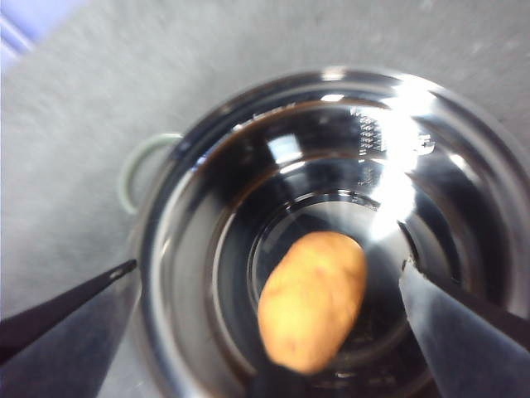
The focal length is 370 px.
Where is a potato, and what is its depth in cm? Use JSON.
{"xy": [314, 299], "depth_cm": 22.2}
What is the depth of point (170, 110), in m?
0.439
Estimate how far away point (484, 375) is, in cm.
9.0
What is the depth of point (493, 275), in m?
0.207
